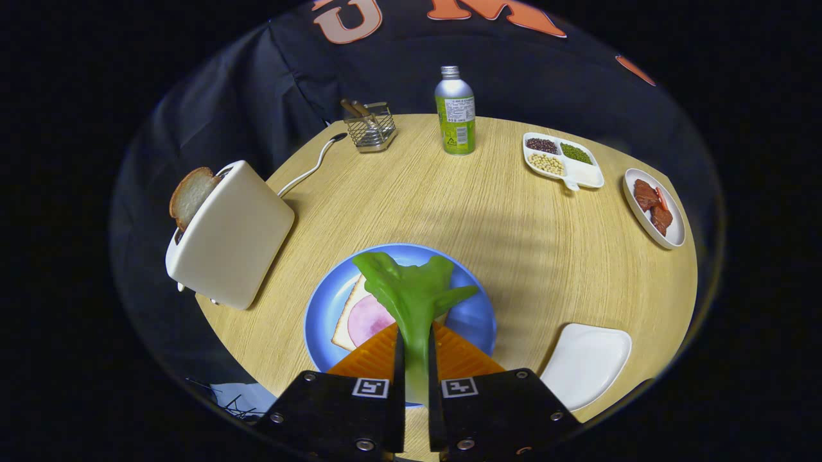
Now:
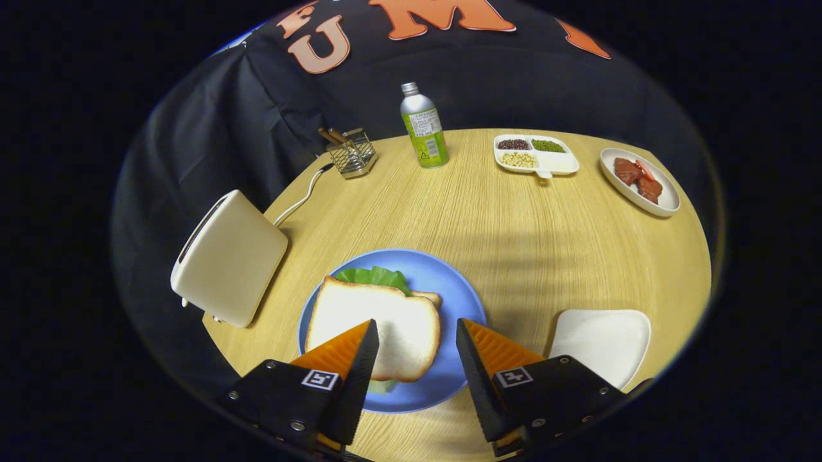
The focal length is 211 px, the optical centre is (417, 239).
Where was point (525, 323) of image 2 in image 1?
[534, 329]
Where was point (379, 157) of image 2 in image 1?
[399, 133]
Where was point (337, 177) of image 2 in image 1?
[351, 149]
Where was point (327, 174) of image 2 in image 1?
[340, 145]
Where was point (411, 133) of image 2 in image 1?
[443, 116]
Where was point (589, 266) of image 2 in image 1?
[595, 283]
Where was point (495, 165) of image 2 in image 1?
[523, 164]
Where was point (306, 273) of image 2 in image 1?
[314, 254]
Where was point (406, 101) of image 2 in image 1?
[443, 84]
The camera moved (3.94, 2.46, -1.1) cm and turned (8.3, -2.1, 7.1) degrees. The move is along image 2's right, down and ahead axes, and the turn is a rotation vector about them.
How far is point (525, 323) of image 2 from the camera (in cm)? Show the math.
In image 1: (534, 329)
Lens distortion: too large to triangulate
Depth ≈ 16.9 cm
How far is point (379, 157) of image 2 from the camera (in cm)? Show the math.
In image 1: (399, 133)
Lens distortion: too large to triangulate
Depth ≈ 51.0 cm
